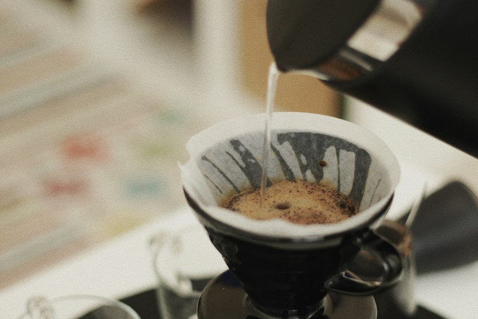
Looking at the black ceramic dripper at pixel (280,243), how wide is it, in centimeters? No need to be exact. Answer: 12 centimeters
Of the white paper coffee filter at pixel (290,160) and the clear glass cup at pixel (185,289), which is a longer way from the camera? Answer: the clear glass cup
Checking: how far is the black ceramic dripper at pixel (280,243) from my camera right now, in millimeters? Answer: 675 millimeters
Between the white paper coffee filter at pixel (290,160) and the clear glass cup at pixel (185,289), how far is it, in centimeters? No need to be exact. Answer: 21 centimeters
